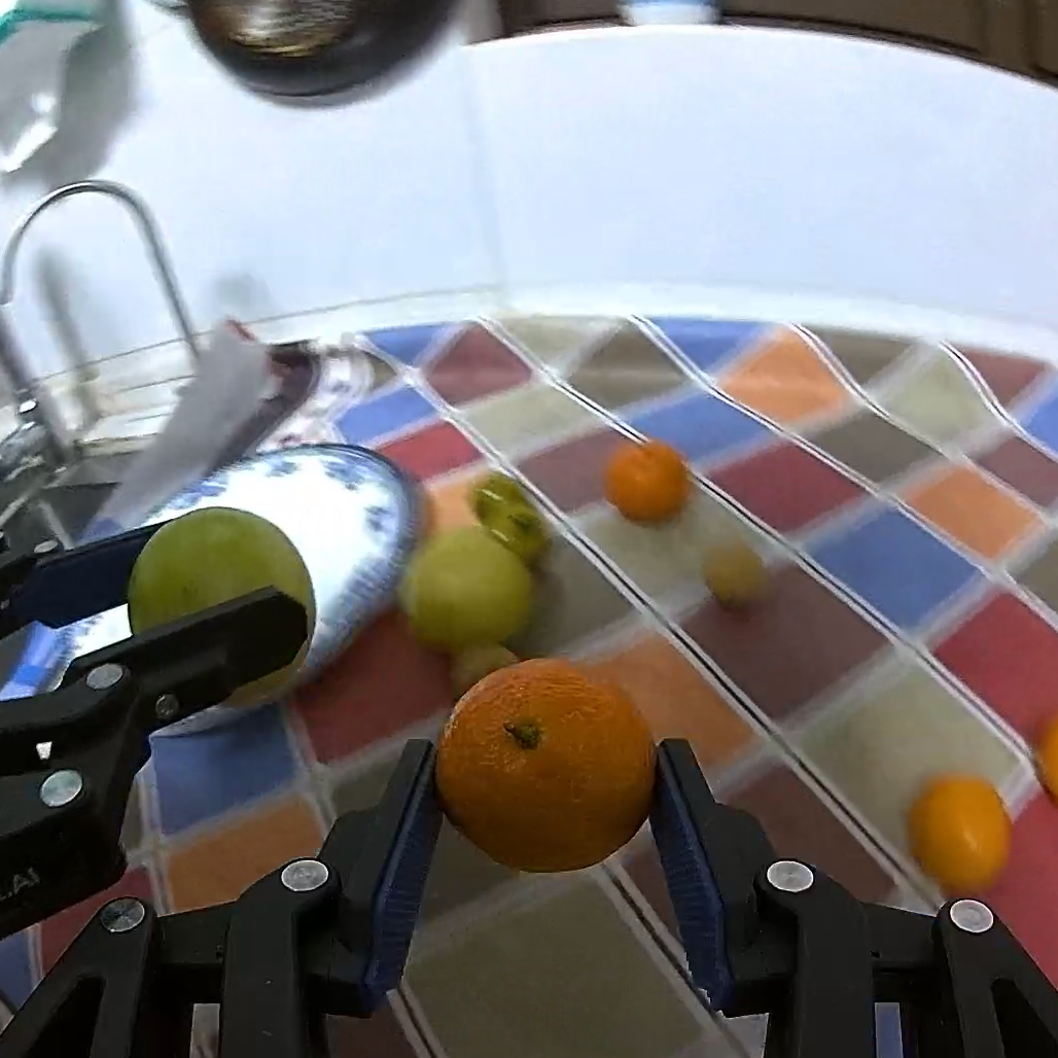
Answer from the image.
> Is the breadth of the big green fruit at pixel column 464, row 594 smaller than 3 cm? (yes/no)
No.
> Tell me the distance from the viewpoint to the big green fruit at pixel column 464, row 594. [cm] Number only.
23.5
